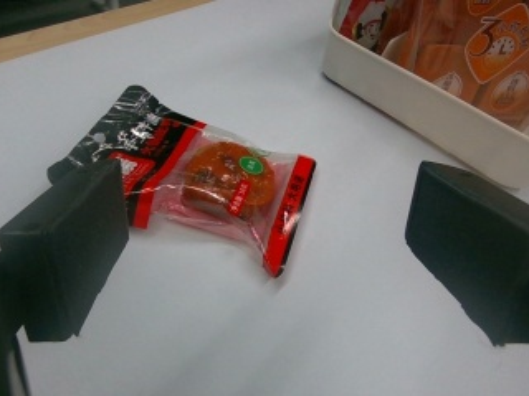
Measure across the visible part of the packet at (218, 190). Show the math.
Physical size ≈ 15.5 cm
Edge pixels: (86, 135), (296, 223)
Apparent size = √((296 − 86)² + (223 − 135)²) = 228 px
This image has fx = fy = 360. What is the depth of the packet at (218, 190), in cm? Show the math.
Depth = focal length × physical size / apparent size = 360 × 15.5 / 228 = 24.5 cm
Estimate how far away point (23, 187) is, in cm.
22.8
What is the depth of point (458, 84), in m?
0.30
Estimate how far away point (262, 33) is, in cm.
41.1
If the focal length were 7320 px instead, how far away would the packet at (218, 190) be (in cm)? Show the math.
Depth = focal length × physical size / apparent size = 7320 × 15.5 / 228 = 497.6 cm
